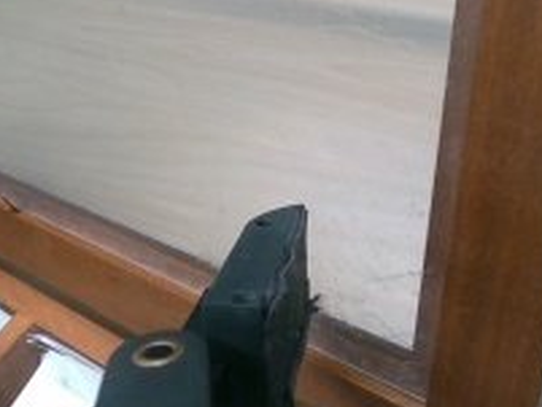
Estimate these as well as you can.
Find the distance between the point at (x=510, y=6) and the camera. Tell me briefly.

From the lens, the point at (x=510, y=6) is about 6.8cm away.

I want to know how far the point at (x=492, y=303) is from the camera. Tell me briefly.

The range from the camera to the point at (x=492, y=303) is 7.9cm.

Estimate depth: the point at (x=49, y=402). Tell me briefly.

Relative to the camera, the point at (x=49, y=402) sits at a depth of 15.6cm.

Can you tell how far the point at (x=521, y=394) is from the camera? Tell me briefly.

The camera is separated from the point at (x=521, y=394) by 7.9cm.

